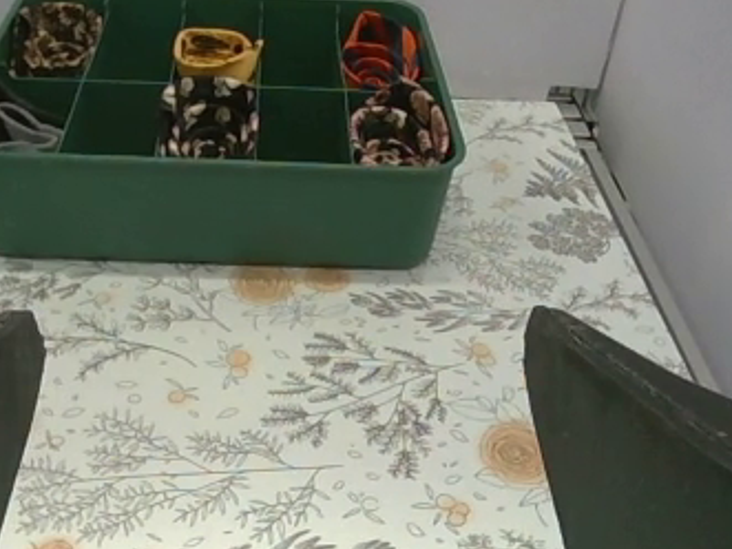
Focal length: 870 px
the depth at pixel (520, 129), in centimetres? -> about 69.9 centimetres
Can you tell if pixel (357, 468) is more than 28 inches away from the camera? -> no
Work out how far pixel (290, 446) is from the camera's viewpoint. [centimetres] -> about 44.4 centimetres
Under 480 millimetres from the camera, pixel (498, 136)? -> no
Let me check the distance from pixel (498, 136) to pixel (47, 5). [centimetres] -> about 36.1 centimetres
